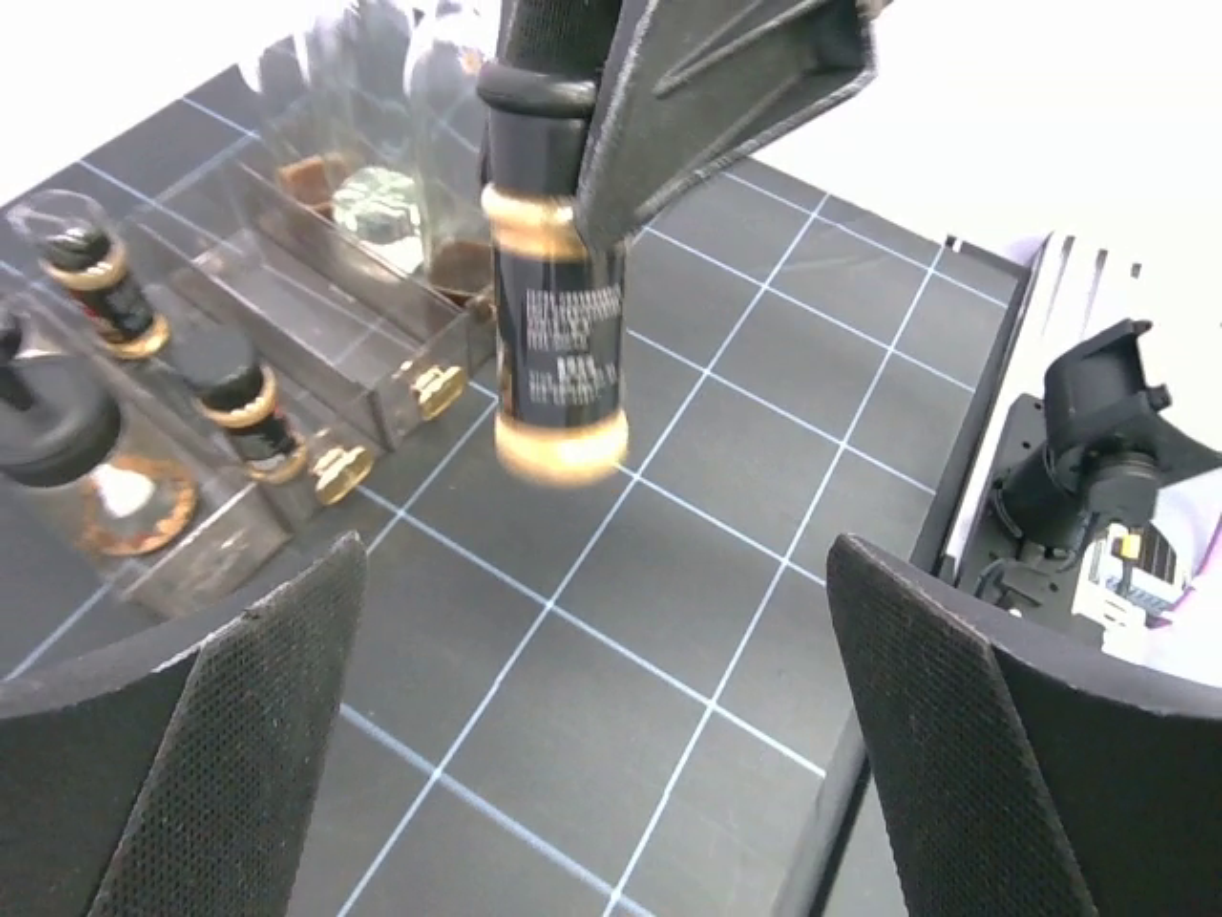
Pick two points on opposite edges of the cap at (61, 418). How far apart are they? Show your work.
True size: about 6.3 cm
Endpoints: (61, 356), (61, 484)
Size in the image = 484 - 356 = 128 px
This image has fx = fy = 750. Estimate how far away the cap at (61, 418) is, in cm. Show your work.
Distance = focal length * true size / size in the image = 750 * 6.3 / 128 = 36.9 cm
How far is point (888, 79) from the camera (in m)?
0.64
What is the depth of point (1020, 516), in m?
0.47
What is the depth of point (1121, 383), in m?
0.38
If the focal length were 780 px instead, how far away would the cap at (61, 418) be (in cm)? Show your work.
Distance = focal length * true size / size in the image = 780 * 6.3 / 128 = 38.4 cm
